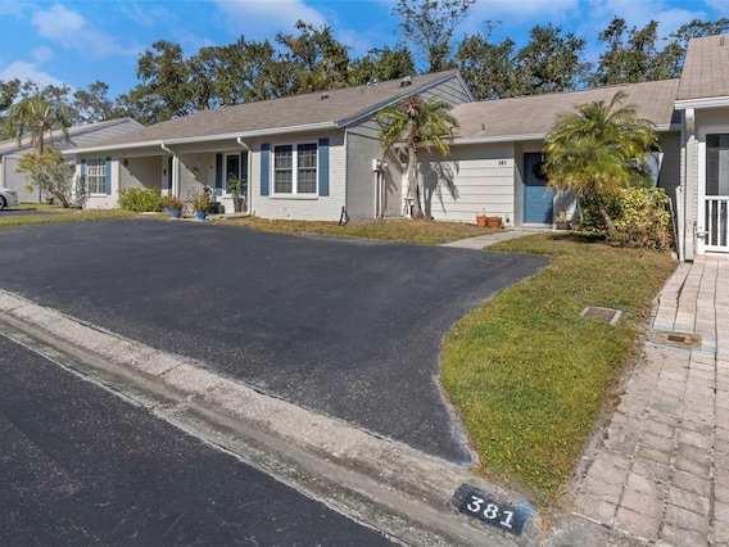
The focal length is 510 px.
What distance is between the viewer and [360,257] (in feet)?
29.7

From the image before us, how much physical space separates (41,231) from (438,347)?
12.7m

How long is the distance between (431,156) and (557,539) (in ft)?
46.8

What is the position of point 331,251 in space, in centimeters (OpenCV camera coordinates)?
(-64, -44, 982)

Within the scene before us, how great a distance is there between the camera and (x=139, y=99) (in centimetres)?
4032

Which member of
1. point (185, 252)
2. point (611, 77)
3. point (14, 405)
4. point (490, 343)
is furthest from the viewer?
point (611, 77)

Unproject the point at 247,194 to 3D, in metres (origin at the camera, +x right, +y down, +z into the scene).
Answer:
(-4.04, -2.71, 17.27)

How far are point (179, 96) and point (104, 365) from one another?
39585 millimetres

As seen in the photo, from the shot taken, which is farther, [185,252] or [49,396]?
[185,252]

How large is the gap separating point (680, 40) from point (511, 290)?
101ft

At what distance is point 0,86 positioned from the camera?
4098 cm

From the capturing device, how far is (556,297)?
612 centimetres

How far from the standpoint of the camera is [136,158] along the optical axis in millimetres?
21111

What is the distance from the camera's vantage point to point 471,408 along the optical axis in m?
3.49

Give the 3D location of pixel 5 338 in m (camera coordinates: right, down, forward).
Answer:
(-3.74, 0.68, 5.16)

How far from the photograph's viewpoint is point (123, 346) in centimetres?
486

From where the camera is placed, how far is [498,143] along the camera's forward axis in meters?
14.3

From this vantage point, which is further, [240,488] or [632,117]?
[632,117]

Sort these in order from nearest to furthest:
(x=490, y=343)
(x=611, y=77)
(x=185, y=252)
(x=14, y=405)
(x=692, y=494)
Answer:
(x=692, y=494), (x=14, y=405), (x=490, y=343), (x=185, y=252), (x=611, y=77)

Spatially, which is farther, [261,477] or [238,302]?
[238,302]

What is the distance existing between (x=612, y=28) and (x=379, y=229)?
2607 centimetres

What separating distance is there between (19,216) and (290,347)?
57.9ft

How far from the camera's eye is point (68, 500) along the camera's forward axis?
251 centimetres
